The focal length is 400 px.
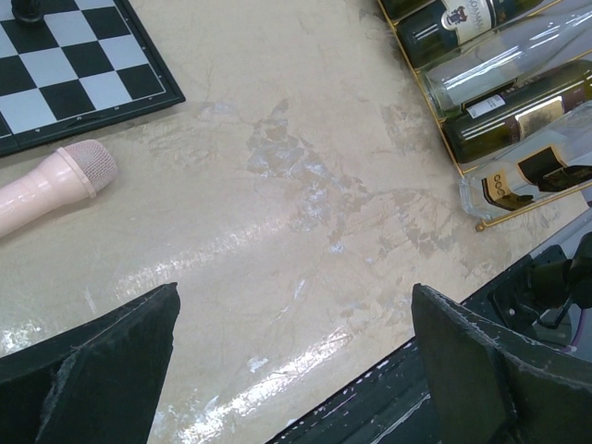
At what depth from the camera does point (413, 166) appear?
0.56m

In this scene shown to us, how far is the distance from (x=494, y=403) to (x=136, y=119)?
424 millimetres

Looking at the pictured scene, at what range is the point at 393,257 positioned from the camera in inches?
19.89

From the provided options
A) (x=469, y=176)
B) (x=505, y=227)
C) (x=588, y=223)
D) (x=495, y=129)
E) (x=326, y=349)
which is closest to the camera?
(x=326, y=349)

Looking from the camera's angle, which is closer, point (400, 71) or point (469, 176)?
point (469, 176)

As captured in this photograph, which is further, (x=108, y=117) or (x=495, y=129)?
(x=495, y=129)

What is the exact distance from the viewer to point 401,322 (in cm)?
48.2

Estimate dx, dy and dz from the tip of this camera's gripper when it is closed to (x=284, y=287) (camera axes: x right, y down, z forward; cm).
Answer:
(-1.2, 4.6, 28.7)

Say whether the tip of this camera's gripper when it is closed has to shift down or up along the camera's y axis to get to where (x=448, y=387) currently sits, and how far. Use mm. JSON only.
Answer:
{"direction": "down", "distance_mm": 22}

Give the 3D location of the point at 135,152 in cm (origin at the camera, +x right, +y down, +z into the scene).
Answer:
(-16.3, -7.1, 41.3)

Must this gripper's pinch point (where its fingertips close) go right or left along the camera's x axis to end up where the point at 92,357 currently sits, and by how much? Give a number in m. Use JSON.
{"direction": "left", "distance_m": 0.042}

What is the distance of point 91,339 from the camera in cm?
9.0

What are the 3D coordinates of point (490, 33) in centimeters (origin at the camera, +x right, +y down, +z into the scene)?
(27.9, -26.9, 55.2)

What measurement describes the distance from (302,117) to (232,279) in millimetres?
229

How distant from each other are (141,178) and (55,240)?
96 mm

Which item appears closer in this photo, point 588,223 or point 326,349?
point 326,349

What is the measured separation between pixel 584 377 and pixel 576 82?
574 mm

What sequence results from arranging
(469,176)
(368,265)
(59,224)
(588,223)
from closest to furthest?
(59,224) < (368,265) < (469,176) < (588,223)

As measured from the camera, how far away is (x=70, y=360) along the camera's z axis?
8.0cm

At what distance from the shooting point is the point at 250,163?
0.46 m

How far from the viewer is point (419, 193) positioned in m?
0.56

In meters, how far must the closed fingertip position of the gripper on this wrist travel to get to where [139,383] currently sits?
0.06

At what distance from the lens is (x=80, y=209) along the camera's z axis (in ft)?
1.24

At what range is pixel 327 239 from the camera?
47.5 centimetres

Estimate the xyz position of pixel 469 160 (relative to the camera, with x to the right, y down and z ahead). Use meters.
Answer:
(0.252, -0.089, 0.562)

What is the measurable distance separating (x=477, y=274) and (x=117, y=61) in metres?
0.52

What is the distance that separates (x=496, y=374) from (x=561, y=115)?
0.55 meters
